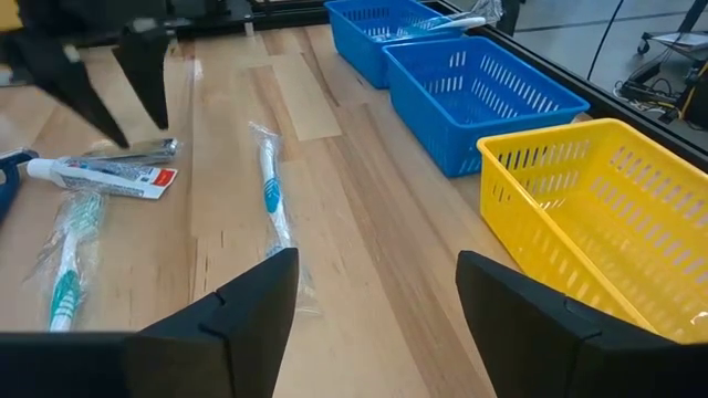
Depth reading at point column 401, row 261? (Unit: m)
0.230

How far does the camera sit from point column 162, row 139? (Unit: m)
0.326

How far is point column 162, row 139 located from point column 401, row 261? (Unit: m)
0.243

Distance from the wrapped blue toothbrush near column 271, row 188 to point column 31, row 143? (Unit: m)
0.243

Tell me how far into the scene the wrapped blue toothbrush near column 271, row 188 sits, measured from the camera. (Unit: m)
0.261

